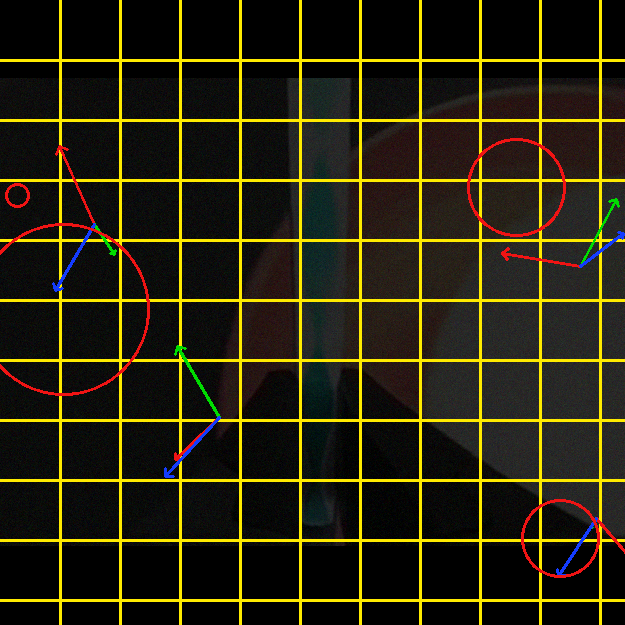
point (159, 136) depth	0.264 m
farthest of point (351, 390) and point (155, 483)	point (155, 483)
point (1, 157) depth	0.253 m
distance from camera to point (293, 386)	0.098 m
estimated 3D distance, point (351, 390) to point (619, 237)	0.169 m
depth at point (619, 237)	0.231 m
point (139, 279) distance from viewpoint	0.249 m
